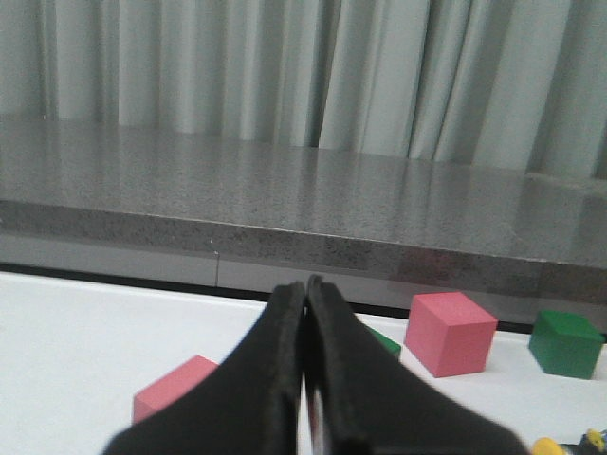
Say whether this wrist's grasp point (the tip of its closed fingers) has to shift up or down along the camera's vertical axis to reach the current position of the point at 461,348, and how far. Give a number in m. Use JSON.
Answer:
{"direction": "down", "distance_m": 0.102}

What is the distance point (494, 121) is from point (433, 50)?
23.5cm

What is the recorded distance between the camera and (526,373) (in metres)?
0.48

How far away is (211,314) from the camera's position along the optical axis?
527mm

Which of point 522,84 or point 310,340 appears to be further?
point 522,84

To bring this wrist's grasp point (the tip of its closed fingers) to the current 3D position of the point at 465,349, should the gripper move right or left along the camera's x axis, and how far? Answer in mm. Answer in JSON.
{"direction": "right", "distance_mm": 156}

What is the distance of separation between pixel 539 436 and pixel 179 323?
35.4 cm

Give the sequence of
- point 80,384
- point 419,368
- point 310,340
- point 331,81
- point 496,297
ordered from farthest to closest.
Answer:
point 331,81
point 496,297
point 419,368
point 80,384
point 310,340

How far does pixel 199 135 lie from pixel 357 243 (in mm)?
683

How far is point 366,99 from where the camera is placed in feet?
3.57

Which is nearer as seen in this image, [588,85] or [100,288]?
[100,288]

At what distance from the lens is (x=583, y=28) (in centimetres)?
107.8

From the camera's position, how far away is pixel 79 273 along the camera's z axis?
57.2cm

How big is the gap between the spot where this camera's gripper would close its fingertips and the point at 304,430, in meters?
0.29

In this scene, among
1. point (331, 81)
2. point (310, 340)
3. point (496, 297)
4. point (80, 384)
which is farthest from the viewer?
point (331, 81)

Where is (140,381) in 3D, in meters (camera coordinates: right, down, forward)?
(-0.143, 0.152, 0.413)

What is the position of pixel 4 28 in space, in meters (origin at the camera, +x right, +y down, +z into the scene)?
(-0.670, -0.402, 1.054)

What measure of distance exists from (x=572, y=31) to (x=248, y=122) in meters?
0.76

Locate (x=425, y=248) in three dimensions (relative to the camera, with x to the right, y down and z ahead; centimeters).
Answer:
(13.8, 4.6, 53.3)

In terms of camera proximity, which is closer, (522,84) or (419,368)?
(419,368)

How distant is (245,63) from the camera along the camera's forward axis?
1.05 m

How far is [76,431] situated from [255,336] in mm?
341

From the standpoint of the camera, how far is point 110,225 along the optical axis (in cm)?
54.8

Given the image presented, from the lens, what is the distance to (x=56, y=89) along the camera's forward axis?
3.626 ft

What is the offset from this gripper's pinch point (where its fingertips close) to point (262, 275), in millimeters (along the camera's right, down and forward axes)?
(-50, 47, 443)

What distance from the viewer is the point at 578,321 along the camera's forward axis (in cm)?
49.4

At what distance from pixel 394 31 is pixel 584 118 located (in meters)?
0.52
